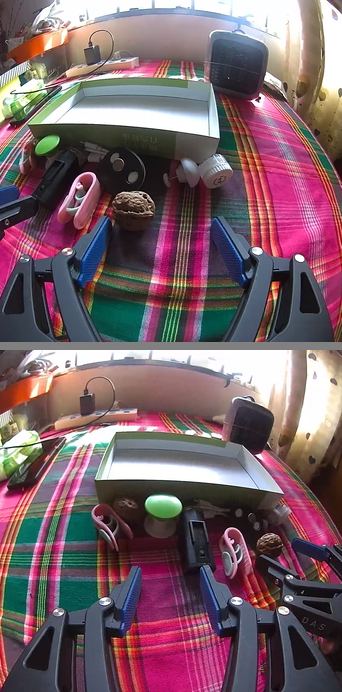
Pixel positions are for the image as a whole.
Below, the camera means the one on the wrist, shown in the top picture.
the plaid cloth at [279, 184] to the surface at [217, 297] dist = 13.1 cm
sensor-to-plaid cloth at [279, 184] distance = 14.9 cm
the surface at [88, 288] depth value = 8.1 cm
the surface at [104, 61] ↔ the surface at [88, 288] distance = 58.2 cm
deeper of the surface at [160, 43] and the surface at [280, 179] = the surface at [160, 43]
the surface at [141, 151] camera depth = 16.4 cm
range to the surface at [217, 297] = 8.3 cm
camera-to-surface at [220, 55] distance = 22.3 cm
